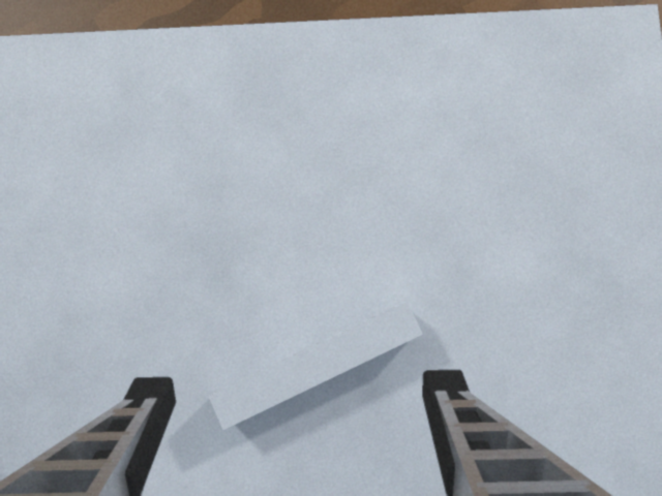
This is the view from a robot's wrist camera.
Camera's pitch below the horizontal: 83 degrees
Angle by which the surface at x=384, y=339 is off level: 0 degrees
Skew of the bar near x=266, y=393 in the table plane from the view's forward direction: 65 degrees
